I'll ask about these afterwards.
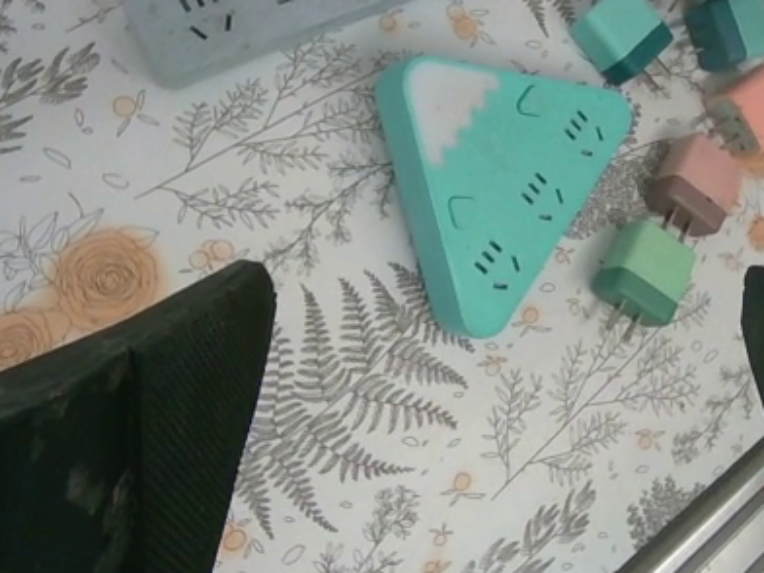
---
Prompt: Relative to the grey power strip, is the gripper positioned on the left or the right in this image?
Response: right

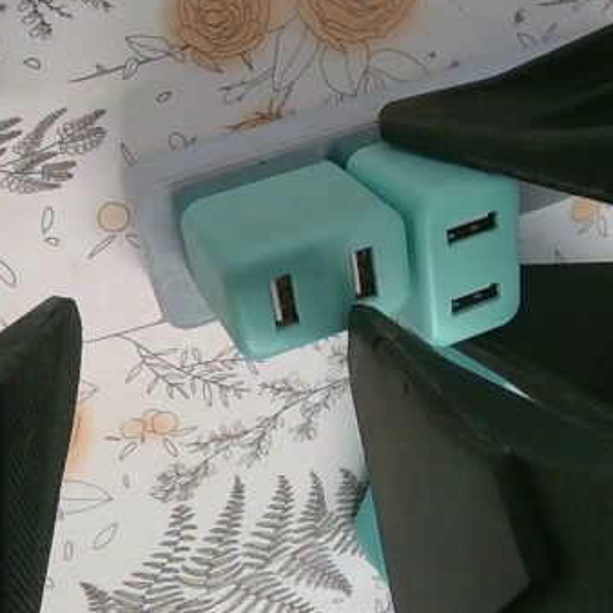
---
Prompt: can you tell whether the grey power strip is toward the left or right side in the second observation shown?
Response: left

